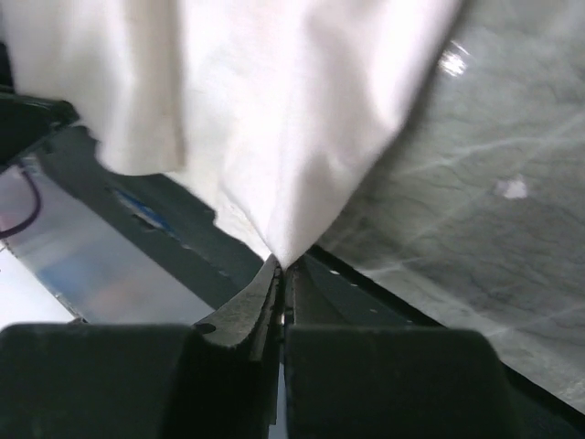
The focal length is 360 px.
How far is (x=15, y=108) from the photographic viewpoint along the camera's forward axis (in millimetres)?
213

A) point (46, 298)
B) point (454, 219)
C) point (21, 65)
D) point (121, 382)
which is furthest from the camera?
point (46, 298)

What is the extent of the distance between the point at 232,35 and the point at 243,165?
6.0 cm

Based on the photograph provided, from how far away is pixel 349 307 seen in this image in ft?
0.622

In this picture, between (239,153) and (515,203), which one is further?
(239,153)

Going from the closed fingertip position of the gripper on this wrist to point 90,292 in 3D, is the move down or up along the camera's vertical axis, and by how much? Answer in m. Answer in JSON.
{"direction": "down", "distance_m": 0.089}

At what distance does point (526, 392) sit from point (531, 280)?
0.059 m

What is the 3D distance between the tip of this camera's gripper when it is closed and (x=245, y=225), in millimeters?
63

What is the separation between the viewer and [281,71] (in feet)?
0.481

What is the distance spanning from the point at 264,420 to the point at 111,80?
7.62 inches

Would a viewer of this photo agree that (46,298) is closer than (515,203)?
No

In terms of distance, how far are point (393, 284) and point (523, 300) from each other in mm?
52

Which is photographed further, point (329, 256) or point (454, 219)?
point (329, 256)

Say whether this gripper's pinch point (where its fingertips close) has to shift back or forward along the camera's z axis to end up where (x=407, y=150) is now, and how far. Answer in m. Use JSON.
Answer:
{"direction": "back", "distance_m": 0.019}

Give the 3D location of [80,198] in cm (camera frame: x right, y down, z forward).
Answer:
(-21.5, -1.8, 34.9)

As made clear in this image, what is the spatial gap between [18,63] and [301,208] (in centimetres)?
21.0

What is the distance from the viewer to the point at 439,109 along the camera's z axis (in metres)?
0.117

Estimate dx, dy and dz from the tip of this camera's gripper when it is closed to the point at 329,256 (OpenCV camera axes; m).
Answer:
(0.020, 0.001, 0.034)

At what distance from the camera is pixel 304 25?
0.411ft

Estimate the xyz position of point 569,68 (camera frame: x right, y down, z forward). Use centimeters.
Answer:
(7.0, -3.9, 9.3)

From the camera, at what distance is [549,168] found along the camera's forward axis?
4.18 inches

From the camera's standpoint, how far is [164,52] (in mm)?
182

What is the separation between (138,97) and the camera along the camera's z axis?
7.48 inches

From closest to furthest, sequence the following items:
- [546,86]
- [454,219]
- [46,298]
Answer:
1. [546,86]
2. [454,219]
3. [46,298]

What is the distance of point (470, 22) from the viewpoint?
0.101 m

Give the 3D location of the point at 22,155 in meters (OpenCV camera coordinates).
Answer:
(-0.176, -0.039, 0.226)

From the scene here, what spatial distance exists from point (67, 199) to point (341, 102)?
36.2cm
